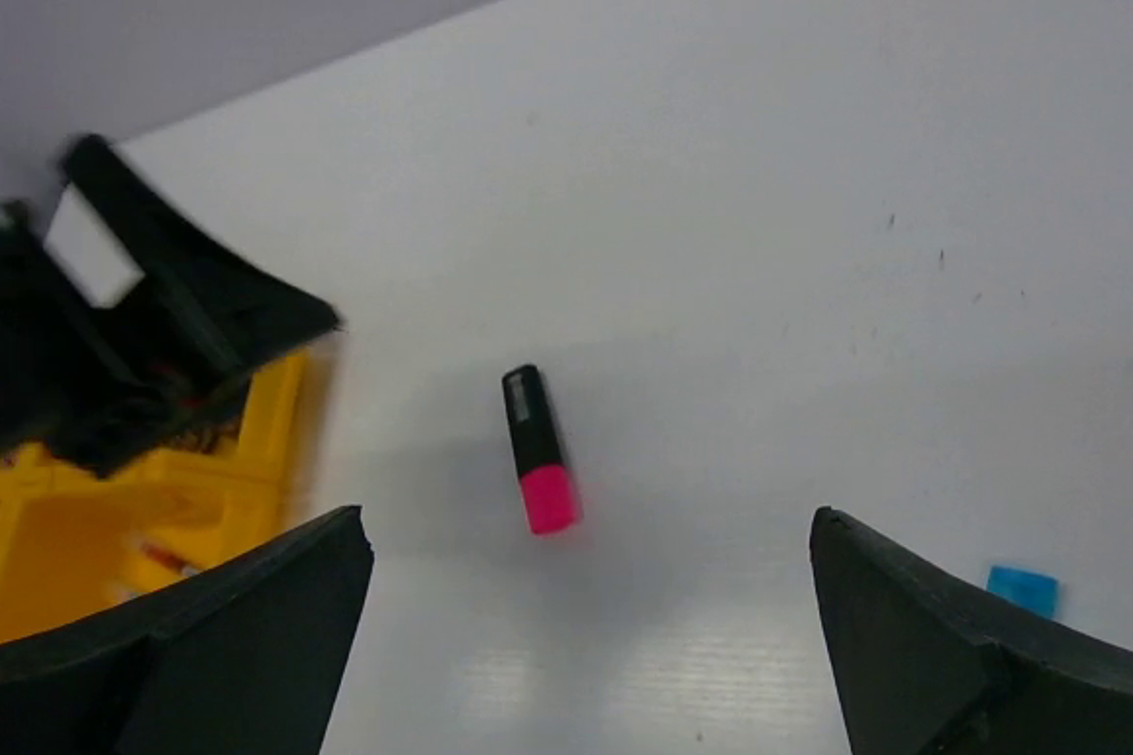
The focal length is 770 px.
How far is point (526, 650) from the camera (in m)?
0.405
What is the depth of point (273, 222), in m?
0.633
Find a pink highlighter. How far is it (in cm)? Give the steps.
Pixel: (545, 479)
Opposite edges: (513, 456), (558, 443)
Apparent size = √((558 − 513)² + (456 − 443)²) = 47 px
Actual size ≈ 2.6 cm
Distance = focal length × actual size ÷ apparent size = 770 × 2.6 ÷ 47 = 42.6 cm
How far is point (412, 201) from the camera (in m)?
0.573
